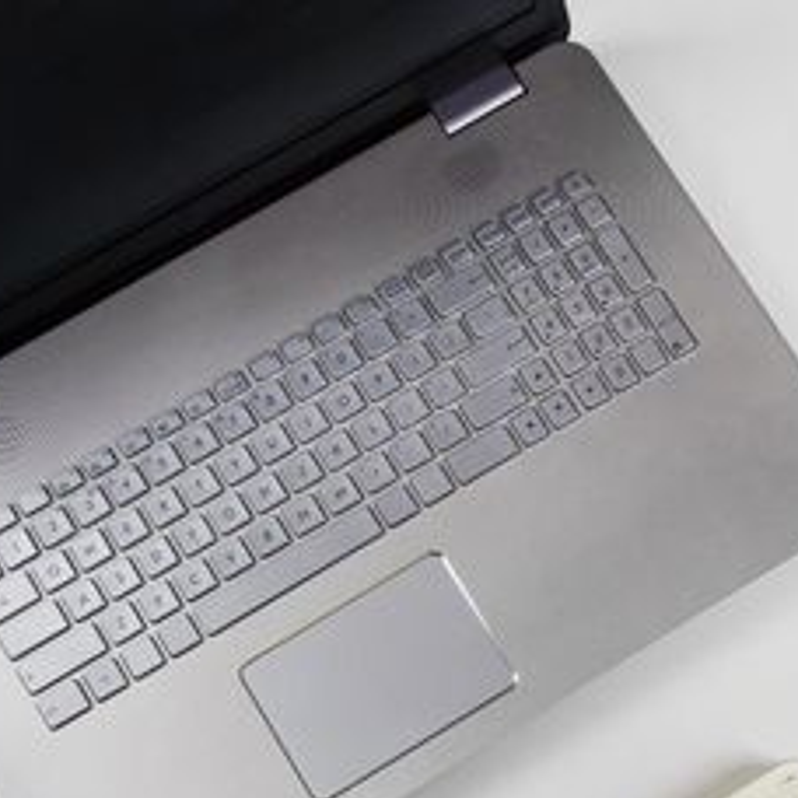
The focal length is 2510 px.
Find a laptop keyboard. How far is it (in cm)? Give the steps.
Location: (316, 446)
Opposite edges: (1, 635), (638, 257)
Size in the image = √((638 - 1)² + (635 - 257)²) = 741 px
Real size ≈ 34.9 cm
Distance from the camera = focal length × real size / size in the image = 2510 × 34.9 / 741 = 118.2 cm
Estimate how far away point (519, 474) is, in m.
1.185
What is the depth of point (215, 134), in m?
1.149
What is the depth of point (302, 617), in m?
1.171
